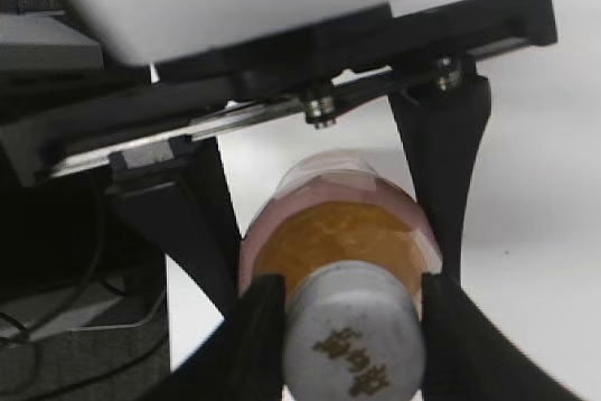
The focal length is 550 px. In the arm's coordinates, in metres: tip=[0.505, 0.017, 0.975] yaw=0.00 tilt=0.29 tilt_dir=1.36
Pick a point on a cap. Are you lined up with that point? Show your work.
Cap: at (353, 361)
Spot straight below the gripper: (355, 317)
Error right in the image ≈ -0.002 m
Error up in the image ≈ -0.003 m
Image right, in the arm's axes = (cos(yaw), sin(yaw)) = (cos(0.00), sin(0.00)) = (1.000, 0.000)
Image up, in the arm's axes = (-sin(yaw), cos(yaw)) = (0.000, 1.000)
Move = error right × image right + error up × image up = -0.002 × (1.000, 0.000) + (-0.003) × (0.000, 1.000) = (-0.002, -0.003) m
New position = tip + move = (0.505, 0.017) + (-0.002, -0.003) = (0.503, 0.014) m
Length of the move = √((-0.002)² + (-0.003)²) = 0.004 m
Lined up (within 0.02 m)? 0.004 < 0.02, so yes
